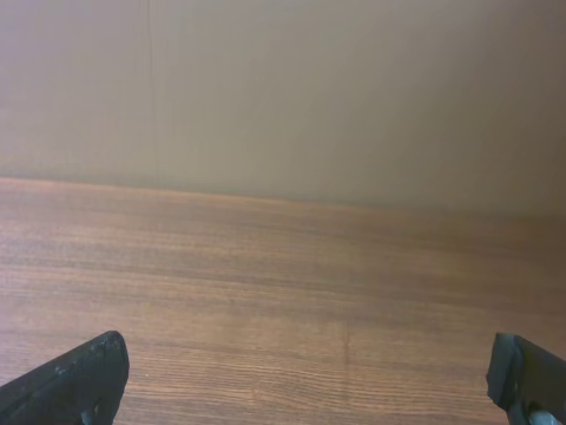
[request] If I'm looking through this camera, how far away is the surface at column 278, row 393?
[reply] Approximately 30.0 centimetres.
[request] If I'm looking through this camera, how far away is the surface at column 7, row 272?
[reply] Approximately 42.7 centimetres.
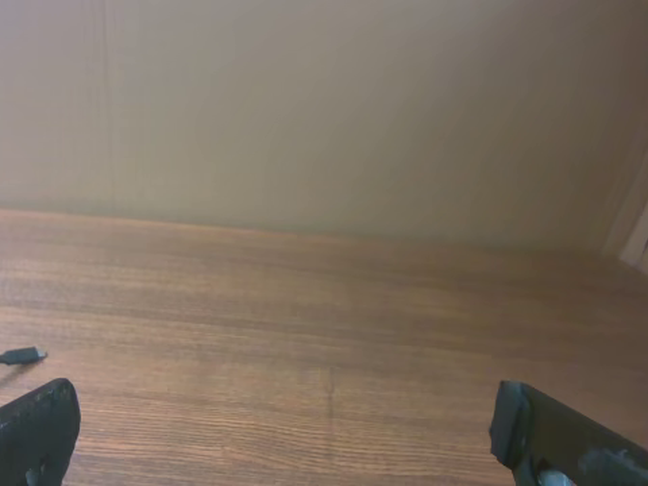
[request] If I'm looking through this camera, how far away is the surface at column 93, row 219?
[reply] Approximately 59.3 centimetres.
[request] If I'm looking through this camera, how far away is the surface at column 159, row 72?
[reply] Approximately 54.4 centimetres.
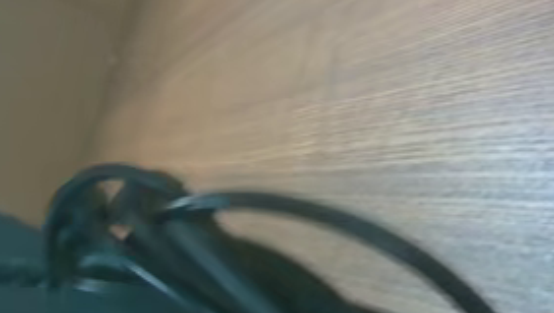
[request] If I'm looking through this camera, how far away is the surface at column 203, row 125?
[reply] Approximately 55.3 centimetres.
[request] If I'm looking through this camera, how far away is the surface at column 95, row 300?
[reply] Approximately 13.3 centimetres.
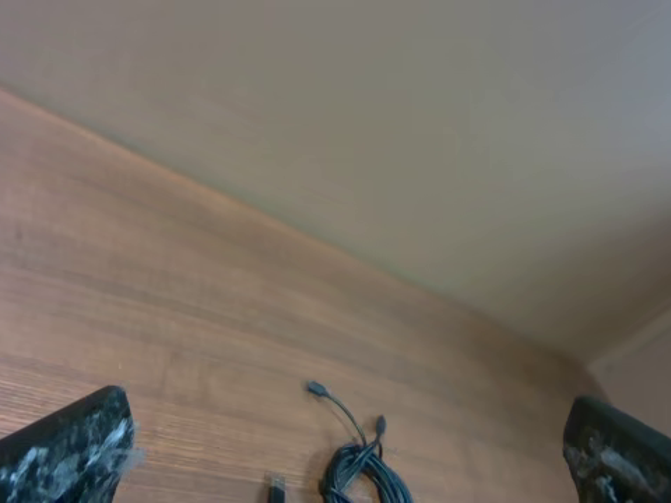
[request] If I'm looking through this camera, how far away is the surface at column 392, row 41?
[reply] Approximately 54.5 centimetres.
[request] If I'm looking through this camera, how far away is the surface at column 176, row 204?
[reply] Approximately 55.3 centimetres.
